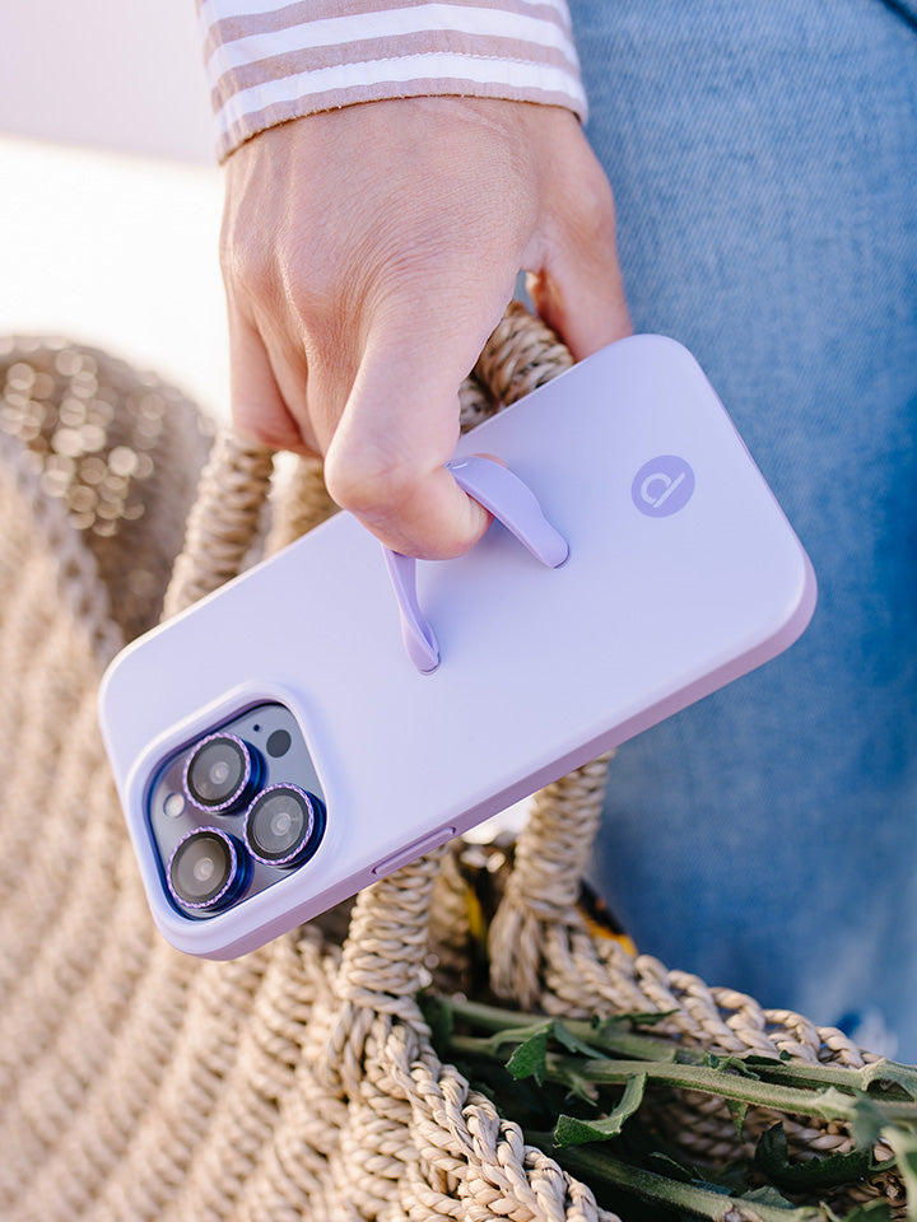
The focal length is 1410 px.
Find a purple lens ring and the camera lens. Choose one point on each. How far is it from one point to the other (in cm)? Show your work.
Purple lens ring: pixel (229, 873), depth ~ 28.1 cm
Camera lens: pixel (284, 825), depth ~ 27.9 cm
Difference in the image plane ~ 1.5 cm
Depth difference = 28.1 - 27.9 = 0.2 cm
Distance = sqrt(difference in the image plane**2 + depth difference**2) = sqrt(1.5**2 + 0.2**2) = 1.5 cm
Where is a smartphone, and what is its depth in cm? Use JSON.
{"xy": [513, 686], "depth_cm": 26.8}
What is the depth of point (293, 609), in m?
0.298
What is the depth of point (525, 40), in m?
0.283
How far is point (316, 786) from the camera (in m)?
0.282
